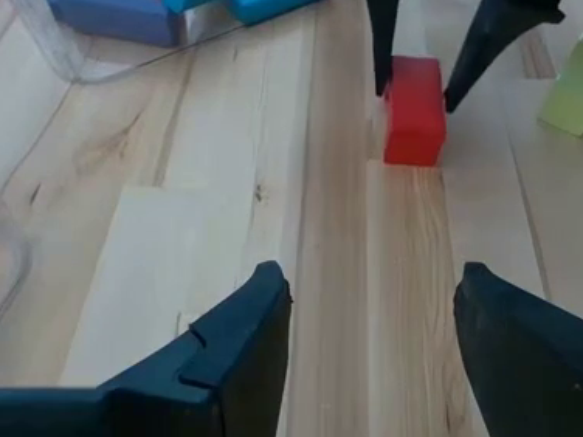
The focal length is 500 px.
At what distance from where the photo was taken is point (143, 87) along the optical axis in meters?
0.32

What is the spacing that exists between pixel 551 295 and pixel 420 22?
0.22m

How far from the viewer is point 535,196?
0.27 metres

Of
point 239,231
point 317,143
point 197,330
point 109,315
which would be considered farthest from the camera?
point 317,143

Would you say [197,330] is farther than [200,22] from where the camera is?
No

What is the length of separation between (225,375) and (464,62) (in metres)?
0.25

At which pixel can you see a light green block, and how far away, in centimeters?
(579, 87), 28.5 centimeters

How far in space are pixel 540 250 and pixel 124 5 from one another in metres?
0.29

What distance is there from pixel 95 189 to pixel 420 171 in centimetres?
17.9

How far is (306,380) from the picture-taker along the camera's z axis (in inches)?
8.62

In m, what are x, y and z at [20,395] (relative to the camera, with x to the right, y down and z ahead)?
(-0.019, 0.013, 0.037)

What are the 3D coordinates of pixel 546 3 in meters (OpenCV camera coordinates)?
(0.123, -0.103, 0.229)

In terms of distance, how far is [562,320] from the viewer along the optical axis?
2.95 inches

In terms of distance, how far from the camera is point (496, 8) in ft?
0.78

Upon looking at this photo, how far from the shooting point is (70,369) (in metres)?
0.22

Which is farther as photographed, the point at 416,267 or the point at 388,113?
the point at 388,113

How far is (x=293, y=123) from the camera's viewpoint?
0.993 ft

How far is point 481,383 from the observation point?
90mm
